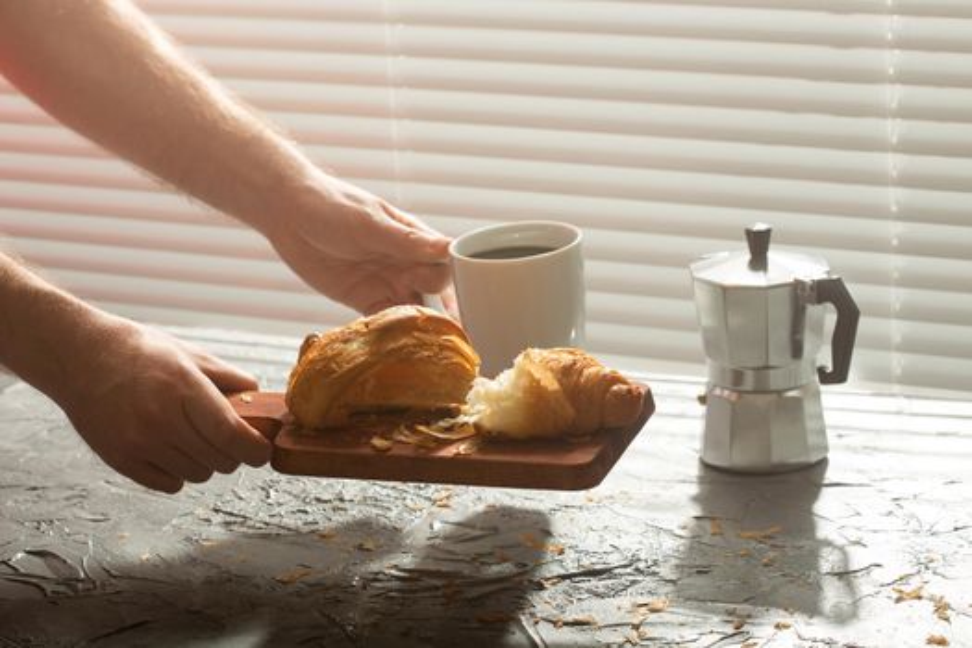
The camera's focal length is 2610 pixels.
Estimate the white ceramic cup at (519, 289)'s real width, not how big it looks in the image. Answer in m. Edge to edge, the white ceramic cup at (519, 289) spans 0.09 m.
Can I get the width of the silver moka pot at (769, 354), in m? From the image, the width of the silver moka pot at (769, 354) is estimated at 0.09 m.
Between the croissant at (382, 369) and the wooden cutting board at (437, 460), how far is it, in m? Taking depth into account, the wooden cutting board at (437, 460) and the croissant at (382, 369) are 0.09 m apart.
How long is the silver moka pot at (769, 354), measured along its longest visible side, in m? In the real world, the longest dimension of the silver moka pot at (769, 354) is about 0.16 m.
